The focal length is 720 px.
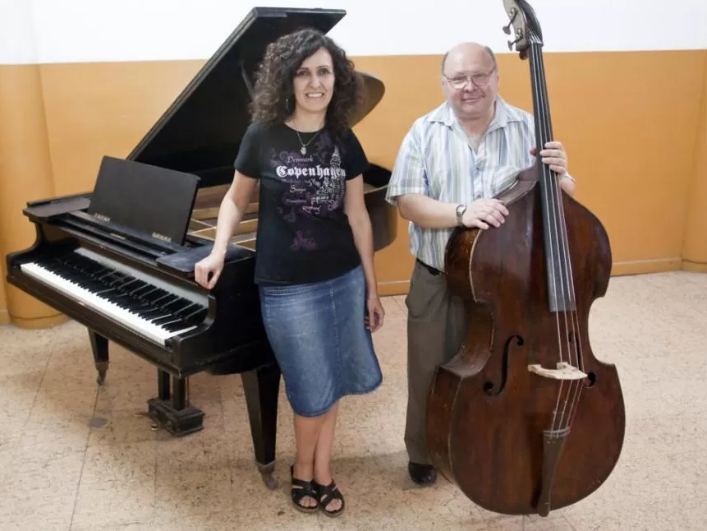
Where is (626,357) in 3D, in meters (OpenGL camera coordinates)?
(1.30, -0.44, -3.48)

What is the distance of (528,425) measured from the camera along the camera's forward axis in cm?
189

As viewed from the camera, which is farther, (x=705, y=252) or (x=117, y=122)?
(x=705, y=252)

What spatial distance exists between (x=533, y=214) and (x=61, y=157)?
2761 millimetres

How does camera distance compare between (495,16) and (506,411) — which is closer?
(506,411)

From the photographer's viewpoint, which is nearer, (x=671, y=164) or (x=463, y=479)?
(x=463, y=479)

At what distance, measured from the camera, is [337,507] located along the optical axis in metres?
2.31

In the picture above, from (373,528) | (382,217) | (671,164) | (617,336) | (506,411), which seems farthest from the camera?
(671,164)

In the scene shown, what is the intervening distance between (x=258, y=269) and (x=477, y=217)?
0.63m

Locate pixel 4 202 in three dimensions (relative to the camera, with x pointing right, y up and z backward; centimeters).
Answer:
(-178, 32, -366)

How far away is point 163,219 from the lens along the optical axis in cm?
231

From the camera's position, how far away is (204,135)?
2.80m

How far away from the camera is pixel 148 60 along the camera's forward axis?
3.70 meters

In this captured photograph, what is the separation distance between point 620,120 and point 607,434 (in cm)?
289

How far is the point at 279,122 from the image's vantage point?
199 centimetres

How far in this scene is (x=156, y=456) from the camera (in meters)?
2.65

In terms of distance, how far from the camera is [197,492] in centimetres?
243

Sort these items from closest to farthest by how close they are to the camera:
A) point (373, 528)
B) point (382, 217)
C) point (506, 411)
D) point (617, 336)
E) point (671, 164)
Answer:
point (506, 411)
point (373, 528)
point (382, 217)
point (617, 336)
point (671, 164)

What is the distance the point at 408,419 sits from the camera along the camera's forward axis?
7.86 feet

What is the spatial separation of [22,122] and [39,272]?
4.26ft

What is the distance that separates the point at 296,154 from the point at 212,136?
96 centimetres

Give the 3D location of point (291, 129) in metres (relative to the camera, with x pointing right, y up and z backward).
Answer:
(-0.17, 0.37, -1.99)

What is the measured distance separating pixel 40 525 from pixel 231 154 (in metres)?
1.57
